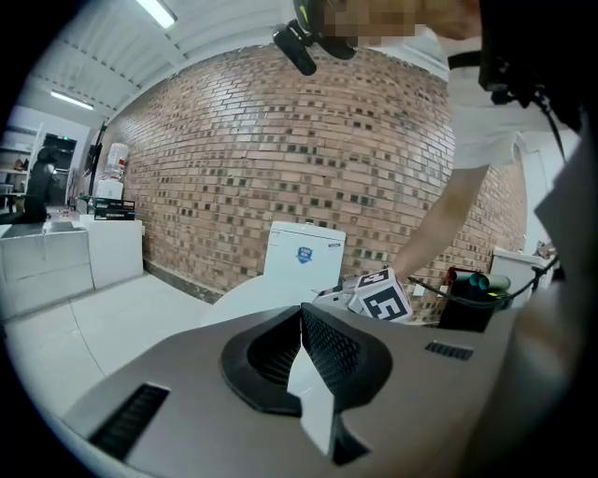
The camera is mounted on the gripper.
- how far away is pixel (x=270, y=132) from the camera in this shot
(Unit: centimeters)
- 77.6 cm.
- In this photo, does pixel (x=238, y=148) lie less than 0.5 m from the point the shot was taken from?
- No.
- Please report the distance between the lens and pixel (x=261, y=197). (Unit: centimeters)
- 81.5 cm.
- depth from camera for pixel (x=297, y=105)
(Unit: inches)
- 29.3 in.
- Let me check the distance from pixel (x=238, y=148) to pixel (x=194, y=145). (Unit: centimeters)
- 43.3 cm.
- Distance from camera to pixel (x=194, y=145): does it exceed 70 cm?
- Yes.
